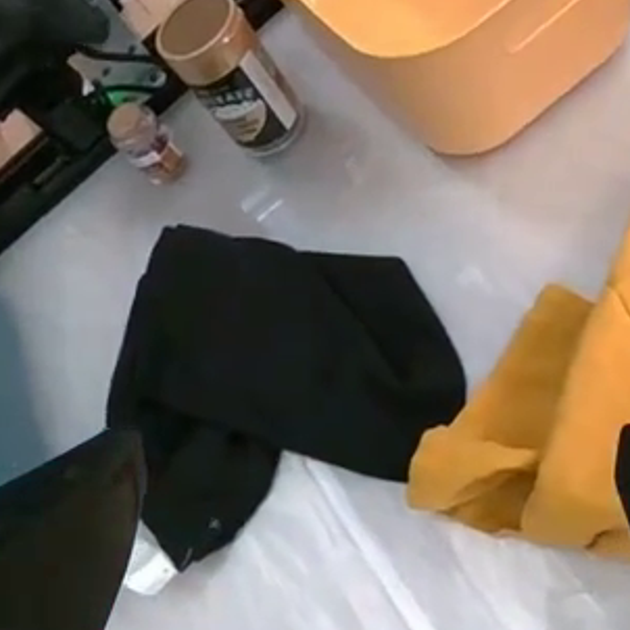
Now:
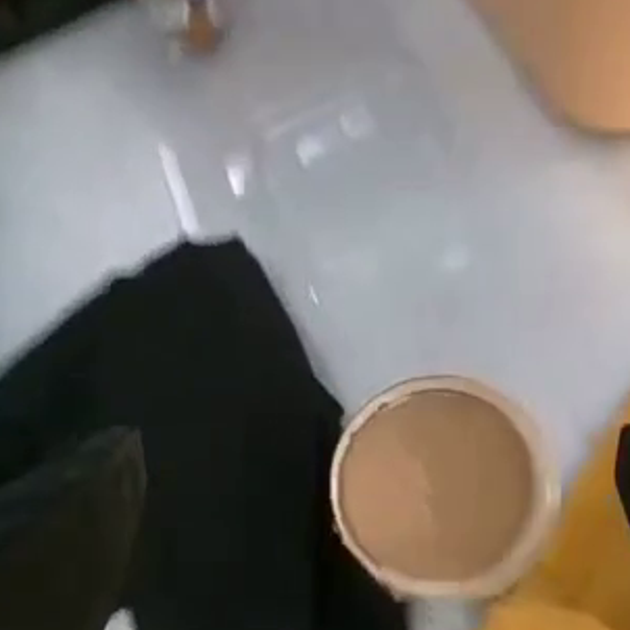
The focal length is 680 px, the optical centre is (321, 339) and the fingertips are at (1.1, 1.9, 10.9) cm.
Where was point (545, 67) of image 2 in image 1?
[413, 125]
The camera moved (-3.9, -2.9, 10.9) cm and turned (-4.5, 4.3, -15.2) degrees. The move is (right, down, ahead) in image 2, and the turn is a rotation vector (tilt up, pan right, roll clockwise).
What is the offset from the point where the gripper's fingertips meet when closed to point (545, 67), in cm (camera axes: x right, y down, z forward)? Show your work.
In image 1: (413, 125)
Lens distortion: small
Corrected for the turn = (413, 125) rotated by (4.5, -4.3, 15.2) degrees = (424, 94)
Shift in x = 424 − 545 = -121 px
Pixels from centre = 424 − 321 = 103 px
Depth = (focal length × move right − pixels from centre × move ahead) ÷ shift = (680 × (-3.9) − 103 × 10.9) ÷ (-121) = (-2652 − 1122.7) ÷ (-121) = -3774.7 ÷ (-121) = 31.2 cm
Right of the camera ≈ 10.4 cm
Down from the camera ≈ -12.6 cm
From the fingertips = (right, down, depth) − fingertips = (10.4, -12.6, 31.2) − (1.1, 1.9, 10.9) = (9.3, -14.5, 20.3) cm
Is that point where the fingertips would close? no
